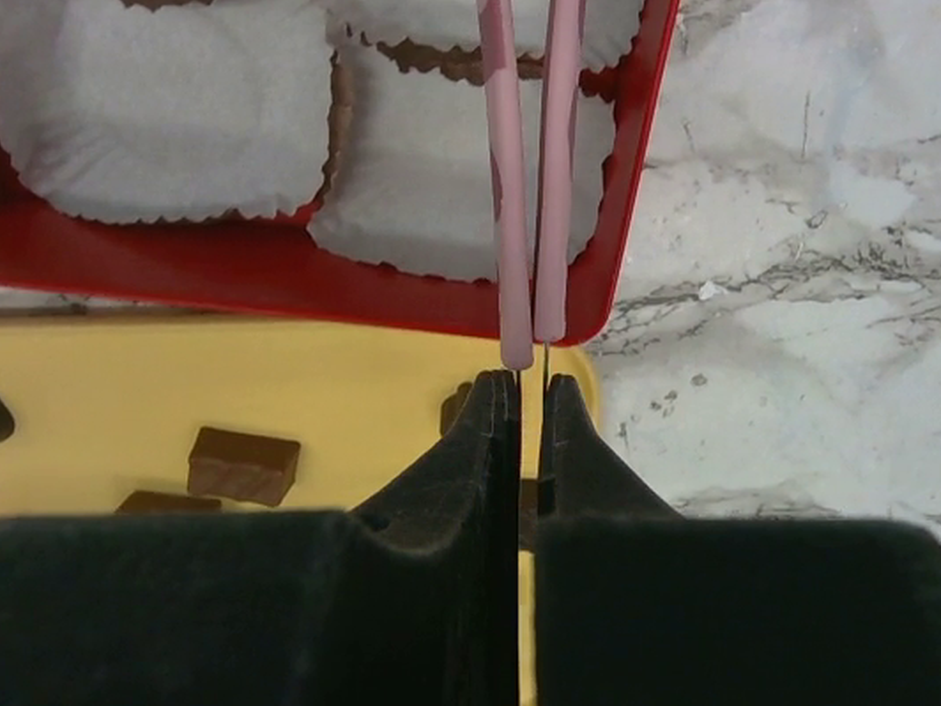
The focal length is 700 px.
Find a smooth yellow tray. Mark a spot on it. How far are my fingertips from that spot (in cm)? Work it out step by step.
Where the fingertips would meet: at (535, 389), depth: about 14.9 cm
Smooth yellow tray: at (110, 395), depth: about 24.3 cm
Forward = object depth - fingertip depth = 24.3 - 14.9 = 9.4 cm
Right of the fingertips: about -15.4 cm
Down from the fingertips: about 1.5 cm
Distance = sqrt(forward^2 + right^2 + down^2) = sqrt(9.4^2 + (-15.4)^2 + 1.5^2) = 18.1 cm
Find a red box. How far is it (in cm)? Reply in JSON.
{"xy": [264, 268], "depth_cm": 19.0}
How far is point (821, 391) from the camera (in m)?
0.272
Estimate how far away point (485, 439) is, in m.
0.102
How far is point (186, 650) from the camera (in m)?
0.030
